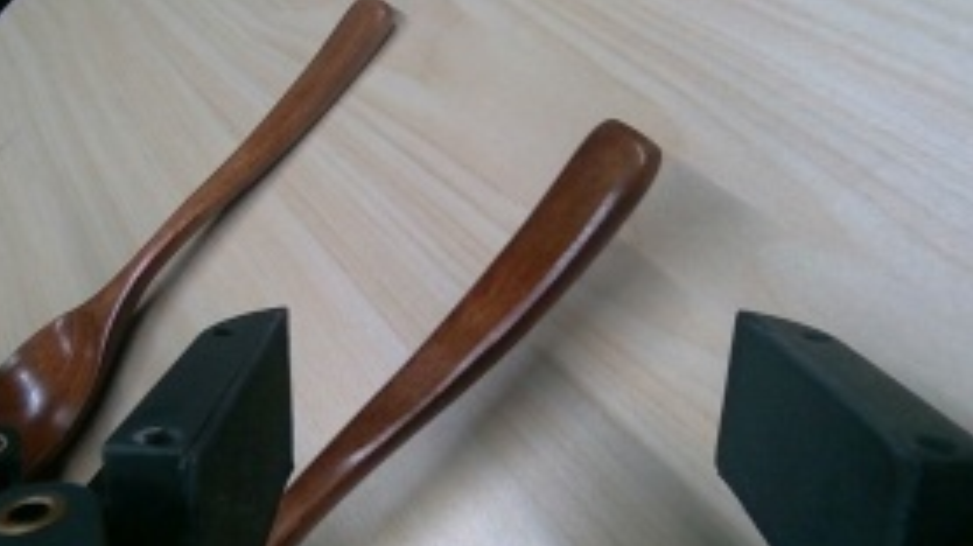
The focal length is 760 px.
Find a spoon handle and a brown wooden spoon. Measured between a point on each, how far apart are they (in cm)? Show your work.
Spoon handle: at (369, 19), depth: about 21.0 cm
Brown wooden spoon: at (33, 397), depth: about 20.6 cm
Offset in the image plane: about 13.8 cm
Depth offset = 21.0 - 20.6 = 0.4 cm
Total distance = sqrt(offset in the image plane^2 + depth offset^2) = sqrt(13.8^2 + 0.4^2) = 13.8 cm
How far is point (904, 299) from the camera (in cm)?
12.1
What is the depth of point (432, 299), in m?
0.168
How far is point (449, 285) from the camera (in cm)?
16.8
